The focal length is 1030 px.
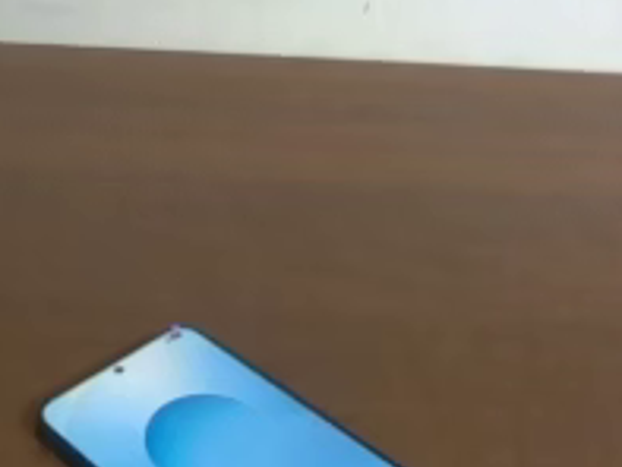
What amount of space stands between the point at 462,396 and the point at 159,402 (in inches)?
4.42

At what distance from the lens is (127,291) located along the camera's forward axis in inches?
16.12

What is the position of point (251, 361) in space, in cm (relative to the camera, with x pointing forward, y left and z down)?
(38.7, 2.4, 4.7)

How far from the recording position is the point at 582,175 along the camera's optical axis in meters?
0.551

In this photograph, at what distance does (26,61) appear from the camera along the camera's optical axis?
1.890 feet

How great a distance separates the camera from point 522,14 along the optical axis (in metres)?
0.635

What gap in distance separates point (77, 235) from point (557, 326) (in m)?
0.198

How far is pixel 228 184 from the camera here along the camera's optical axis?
1.622ft

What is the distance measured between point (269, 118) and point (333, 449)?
25.3cm

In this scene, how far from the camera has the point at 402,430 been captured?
0.370m

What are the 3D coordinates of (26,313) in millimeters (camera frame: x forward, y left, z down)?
(387, 110, 32)

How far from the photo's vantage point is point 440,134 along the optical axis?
56.8 centimetres

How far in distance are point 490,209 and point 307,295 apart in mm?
123

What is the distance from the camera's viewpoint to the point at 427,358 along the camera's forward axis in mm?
407

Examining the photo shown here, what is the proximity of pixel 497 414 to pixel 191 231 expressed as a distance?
0.490ft

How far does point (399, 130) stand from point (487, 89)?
84mm

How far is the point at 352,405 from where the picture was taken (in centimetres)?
37.7

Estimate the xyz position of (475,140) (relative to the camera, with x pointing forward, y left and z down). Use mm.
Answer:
(569, -82, -50)
